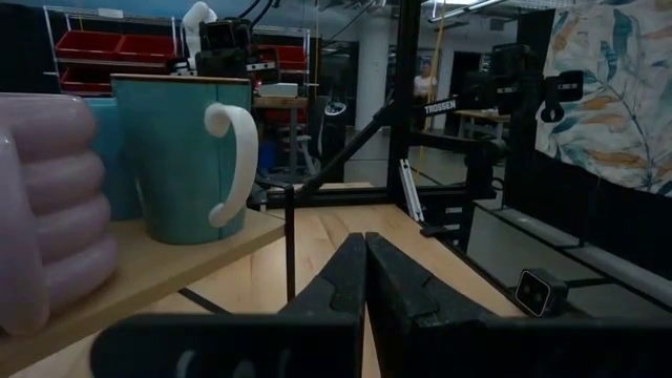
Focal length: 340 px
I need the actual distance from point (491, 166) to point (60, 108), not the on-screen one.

87.6 centimetres.

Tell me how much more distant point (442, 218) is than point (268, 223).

55.5 centimetres.

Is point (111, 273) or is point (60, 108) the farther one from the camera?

Point (111, 273).

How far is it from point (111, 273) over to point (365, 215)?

56.6 centimetres.

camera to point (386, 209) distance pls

77.6 centimetres.

